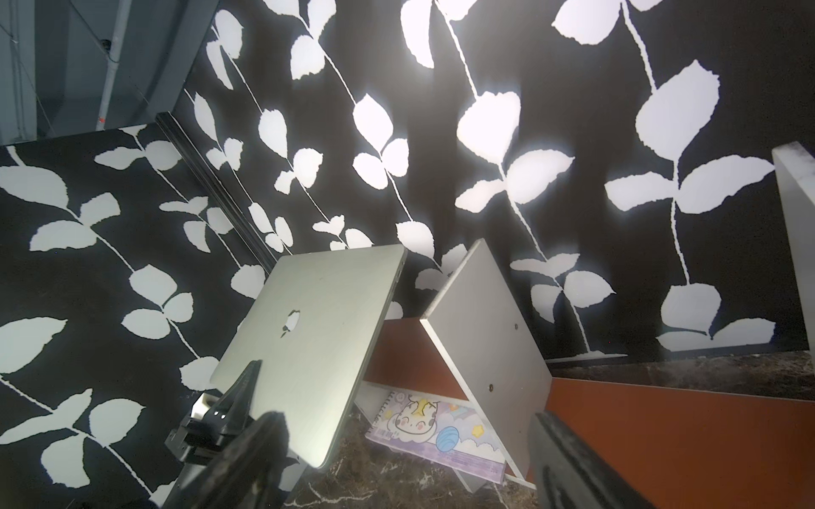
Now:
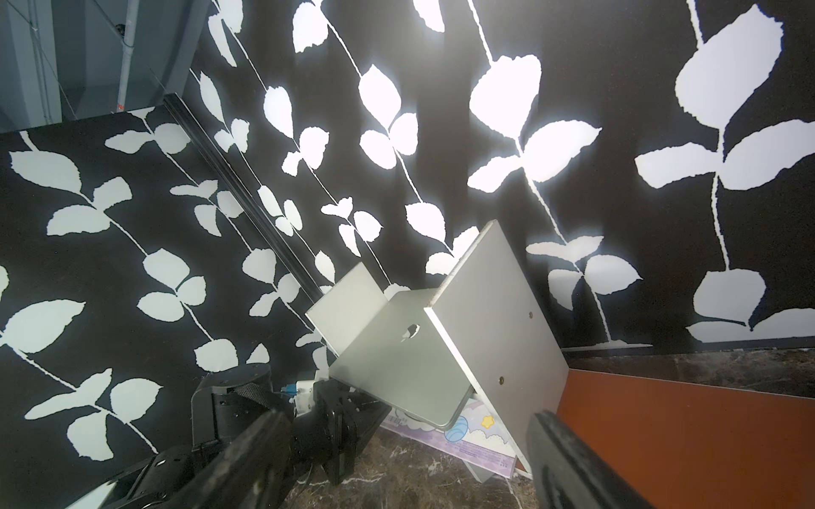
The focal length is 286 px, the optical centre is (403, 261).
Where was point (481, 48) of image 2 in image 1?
[467, 83]
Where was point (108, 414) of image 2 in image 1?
[86, 437]
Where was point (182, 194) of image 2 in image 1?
[171, 211]
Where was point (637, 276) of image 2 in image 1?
[611, 291]
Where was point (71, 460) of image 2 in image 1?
[44, 487]
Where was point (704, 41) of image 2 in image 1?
[657, 87]
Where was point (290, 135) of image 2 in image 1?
[284, 155]
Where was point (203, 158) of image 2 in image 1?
[194, 175]
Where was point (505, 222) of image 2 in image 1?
[491, 240]
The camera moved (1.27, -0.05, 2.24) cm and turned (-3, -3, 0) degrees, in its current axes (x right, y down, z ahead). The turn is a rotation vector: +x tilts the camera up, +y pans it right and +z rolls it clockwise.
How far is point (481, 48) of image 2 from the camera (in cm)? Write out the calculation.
Match in image 1: (467, 83)
Lens distortion: small, but non-square pixels can throw off triangulation
Estimated depth ≈ 39.4 cm
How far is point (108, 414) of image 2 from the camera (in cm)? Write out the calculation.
Match in image 1: (86, 437)
Lens distortion: small, but non-square pixels can throw off triangulation
Estimated depth ≈ 56.3 cm
